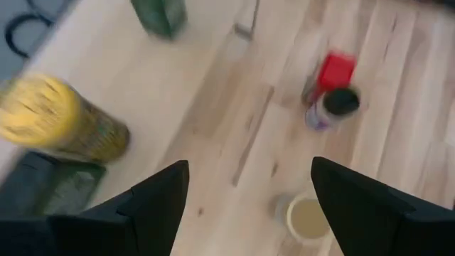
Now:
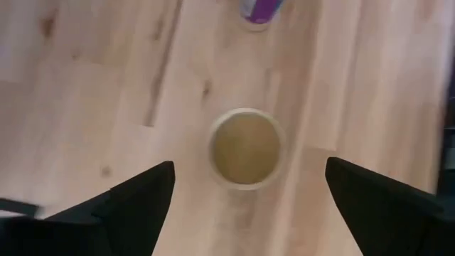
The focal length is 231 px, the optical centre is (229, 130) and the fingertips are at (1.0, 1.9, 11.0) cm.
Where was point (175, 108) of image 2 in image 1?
[253, 177]
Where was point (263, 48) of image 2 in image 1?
[317, 146]
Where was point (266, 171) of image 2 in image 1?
[318, 234]
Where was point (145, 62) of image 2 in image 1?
[238, 142]
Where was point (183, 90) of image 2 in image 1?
[259, 165]
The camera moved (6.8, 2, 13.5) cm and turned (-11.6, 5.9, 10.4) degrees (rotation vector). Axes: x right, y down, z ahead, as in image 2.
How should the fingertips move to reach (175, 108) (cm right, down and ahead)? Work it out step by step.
In image 1: (253, 177)
Lens distortion: small
Corrected for the turn = (253, 177) rotated by (11.6, -5.9, -10.4) degrees = (233, 127)
Parallax in x = 233 - 175 = 58 px
Pixels from centre = 233 - 229 = 4 px
Depth = (focal length * move right - pixels from centre * move ahead) / parallax = (231 * 6.8 - 4 * 13.5) / 58 = (1570.8 - 54) / 58 = 1516.8 / 58 = 26.2 cm
Right of the camera = (x - centre x) * depth / focal length = (175 - 229) * 26.2 / 231 = -6.1 cm
Down from the camera = (y - centre y) * depth / focal length = (108 - 130) * 26.2 / 231 = -2.5 cm
Offset = (right, down, depth) - fingertips = (-6.1, -2.5, 26.2) - (1.0, 1.9, 11.0) = (-7.1, -4.4, 15.2) cm
Between the fingers? no
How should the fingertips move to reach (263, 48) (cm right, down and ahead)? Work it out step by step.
In image 1: (317, 146)
Lens distortion: small
Corrected for the turn = (317, 146) rotated by (11.6, -5.9, -10.4) degrees = (289, 86)
Parallax in y = 86 - 48 = 38 px
Pixels from centre = 86 - 130 = -44 px
Depth = (focal length * move down - pixels from centre * move ahead) / parallax = (231 * 2 - (-44) * 13.5) / 38 = (462 - (-594)) / 38 = 1056 / 38 = 27.8 cm
Right of the camera = (x - centre x) * depth / focal length = (263 - 229) * 27.8 / 231 = 4.1 cm
Down from the camera = (y - centre y) * depth / focal length = (48 - 130) * 27.8 / 231 = -9.9 cm
Offset = (right, down, depth) - fingertips = (4.1, -9.9, 27.8) - (1.0, 1.9, 11.0) = (3.1, -11.8, 16.8) cm
Between the fingers? no
